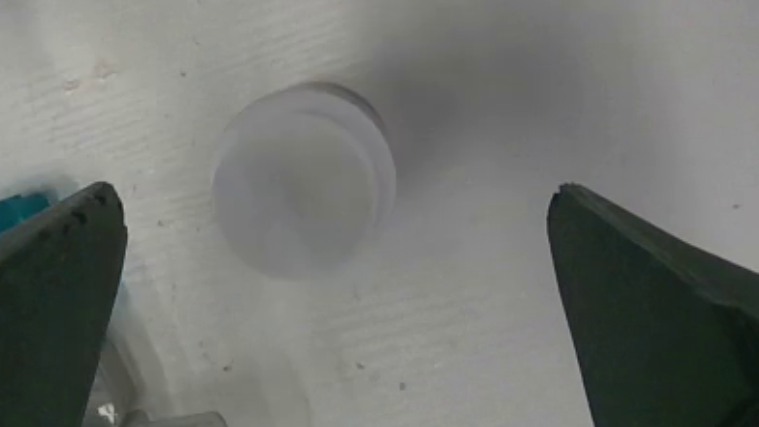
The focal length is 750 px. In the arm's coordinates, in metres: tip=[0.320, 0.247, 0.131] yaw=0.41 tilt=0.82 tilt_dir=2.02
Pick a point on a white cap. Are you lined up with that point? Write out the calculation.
White cap: pixel (306, 180)
Spot straight below the gripper: (343, 178)
Gap right in the picture ~ -0.009 m
Gap up in the picture ~ 0.000 m
Picture right, in the arm's axes = (cos(yaw), sin(yaw)) = (cos(0.41), sin(0.41)) = (0.917, 0.399)
Picture up, in the arm's axes = (-sin(yaw), cos(yaw)) = (-0.399, 0.917)
Move = gap right * picture right + gap up * picture up = -0.009 * (0.917, 0.399) + 0.000 * (-0.399, 0.917) = (-0.008, -0.004) m
Goal = tip + move = (0.320, 0.247) + (-0.008, -0.004) = (0.312, 0.243) m
Distance to move = sqrt((-0.008)**2 + (-0.004)**2) = 0.009 m
Lined up (within 0.02 m)? 0.009 < 0.02, so yes
